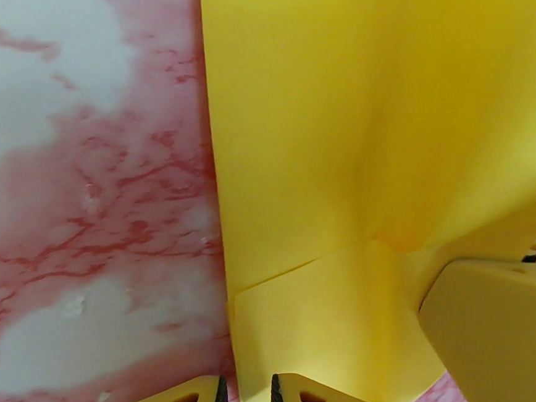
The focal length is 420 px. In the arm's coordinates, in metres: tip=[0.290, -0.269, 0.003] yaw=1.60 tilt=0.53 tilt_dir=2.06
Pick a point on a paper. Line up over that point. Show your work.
Paper: at (357, 51)
Where the gripper would land: (224, 376)
Gap right in the image: about 0.028 m
Gap up in the image: about 0.074 m
Image right, in the arm's axes = (cos(yaw), sin(yaw)) = (cos(1.60), sin(1.60)) = (-0.029, 1.000)
Image up, in the arm's axes = (-sin(yaw), cos(yaw)) = (-1.000, -0.029)
Move = gap right * image right + gap up * image up = 0.028 * (-0.029, 1.000) + 0.074 * (-1.000, -0.029) = (-0.075, 0.026) m
Goal = tip + move = (0.290, -0.269) + (-0.075, 0.026) = (0.215, -0.243) m
Distance to move = sqrt((-0.075)^2 + 0.026^2) = 0.079 m
Lined up before the move (within 0.02 m)? 0.079 >= 0.02, so no
